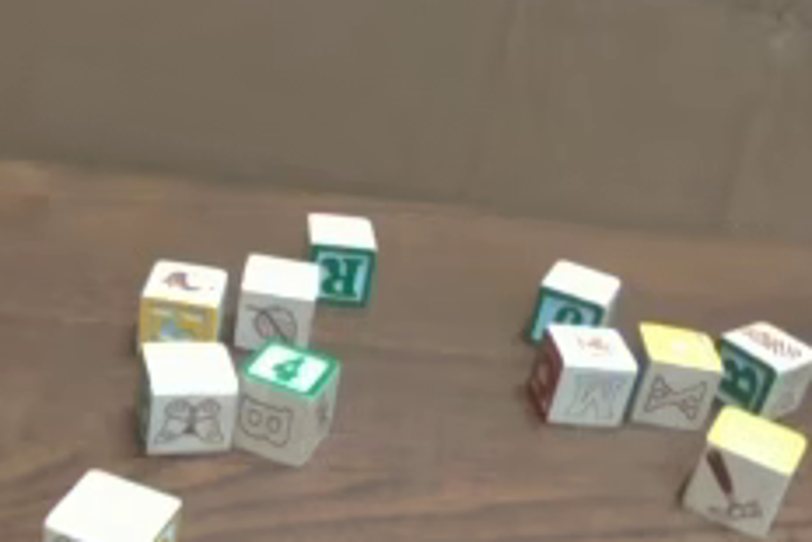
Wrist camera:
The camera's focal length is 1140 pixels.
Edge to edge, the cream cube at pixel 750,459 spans 3cm.
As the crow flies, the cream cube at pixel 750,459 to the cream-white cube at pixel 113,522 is 22cm.
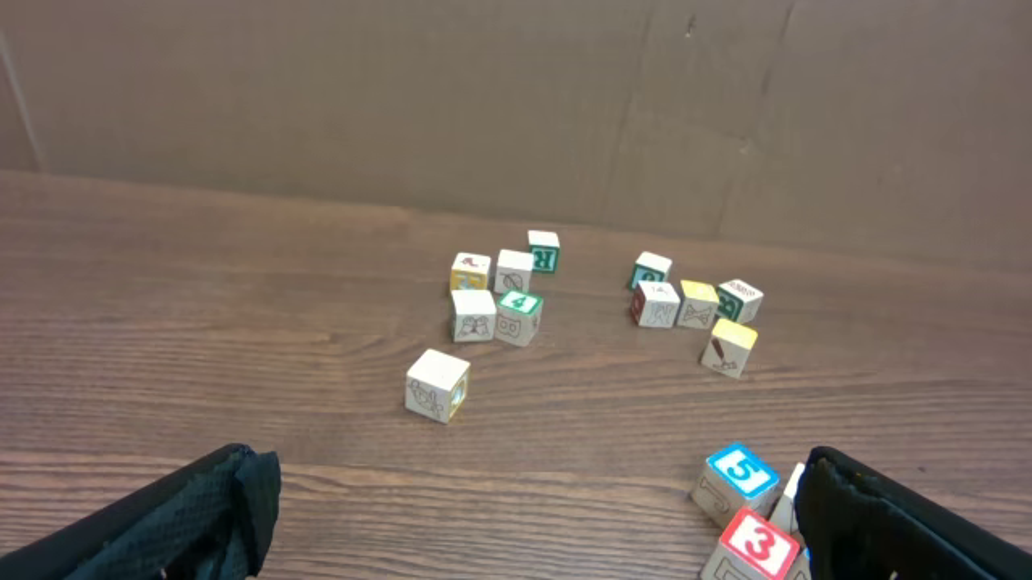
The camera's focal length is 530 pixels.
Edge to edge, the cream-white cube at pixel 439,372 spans 4cm.
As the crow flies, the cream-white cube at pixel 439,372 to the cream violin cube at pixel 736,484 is 18cm.
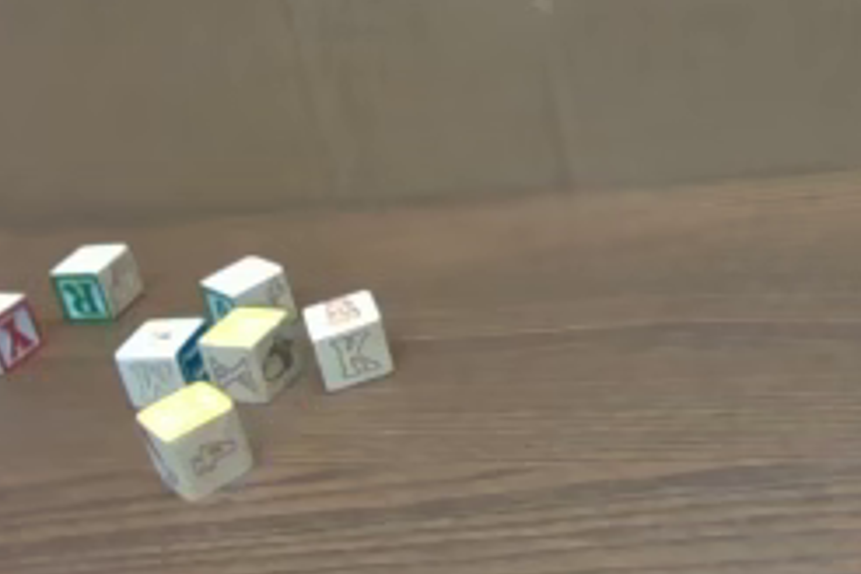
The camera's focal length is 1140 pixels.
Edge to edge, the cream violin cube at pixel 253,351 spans 4cm.
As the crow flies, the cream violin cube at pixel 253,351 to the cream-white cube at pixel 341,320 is 4cm.
